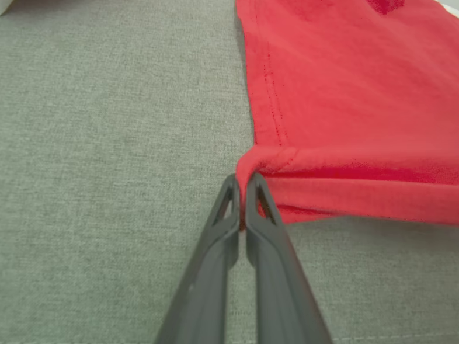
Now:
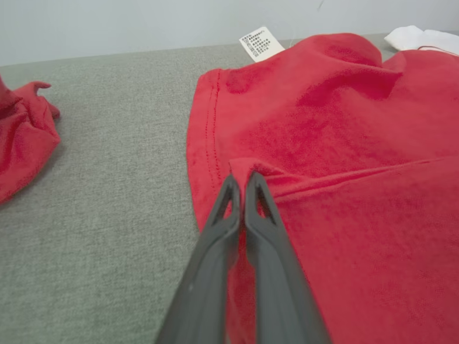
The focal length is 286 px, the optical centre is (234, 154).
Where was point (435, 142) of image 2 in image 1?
[405, 38]
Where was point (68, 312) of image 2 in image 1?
[154, 37]
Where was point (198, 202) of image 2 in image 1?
[238, 17]
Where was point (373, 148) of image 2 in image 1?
[359, 25]
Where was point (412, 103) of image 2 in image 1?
[401, 22]
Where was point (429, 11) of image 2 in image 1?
[458, 3]
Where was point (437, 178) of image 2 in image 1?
[394, 46]
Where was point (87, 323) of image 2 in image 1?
[165, 44]
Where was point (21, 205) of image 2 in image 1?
out of view
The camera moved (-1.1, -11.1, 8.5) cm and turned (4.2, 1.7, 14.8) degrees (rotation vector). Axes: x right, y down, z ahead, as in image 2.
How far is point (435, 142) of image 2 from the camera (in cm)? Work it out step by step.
Same point in image 1: (405, 38)
Lens distortion: too large to triangulate
Depth by eye ≈ 17.4 cm
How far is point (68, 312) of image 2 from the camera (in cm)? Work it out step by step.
Same point in image 1: (154, 37)
Lens distortion: small
Without the rotation = (154, 37) rotated by (-4.2, -1.7, -14.8) degrees = (123, 84)
Shift in y = 84 − 312 = -228 px
Pixels from centre = 84 − 154 = -70 px
Depth = (focal length × move down − pixels from centre × move ahead) ÷ shift = (286 × (-11.1) − (-70) × 8.5) ÷ (-228) = (-3174.6 − (-595)) ÷ (-228) = -2579.6 ÷ (-228) = 11.3 cm
